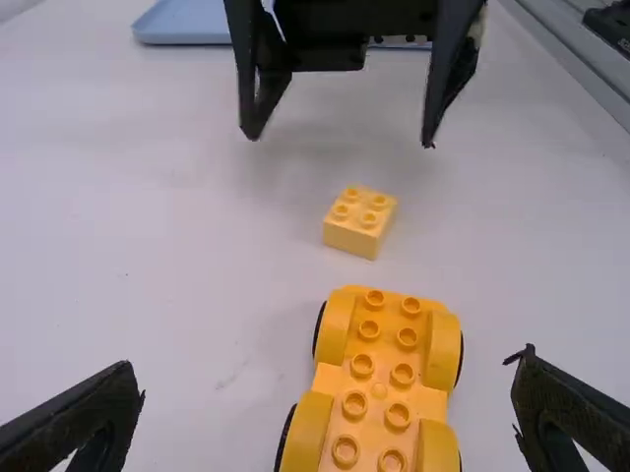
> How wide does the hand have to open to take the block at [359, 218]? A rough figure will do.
Roughly 3 centimeters.
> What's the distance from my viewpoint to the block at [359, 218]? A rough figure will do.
About 21 centimeters from the camera.
